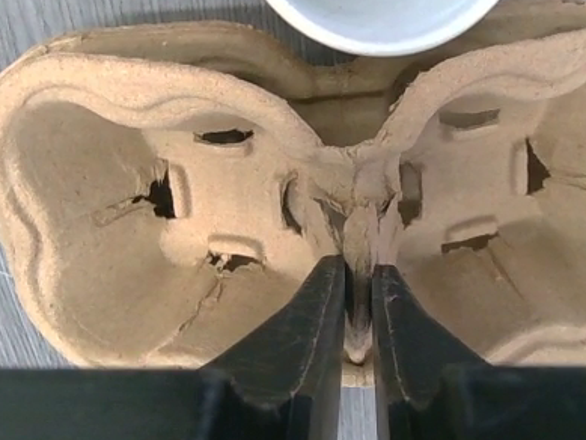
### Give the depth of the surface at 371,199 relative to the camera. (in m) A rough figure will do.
0.14 m.

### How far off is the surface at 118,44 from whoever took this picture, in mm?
174 mm.

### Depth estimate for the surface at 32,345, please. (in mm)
278 mm.

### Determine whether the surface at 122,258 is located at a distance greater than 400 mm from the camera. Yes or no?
No.

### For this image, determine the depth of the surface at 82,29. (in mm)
216 mm.

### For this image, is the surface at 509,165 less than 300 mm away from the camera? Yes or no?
Yes.

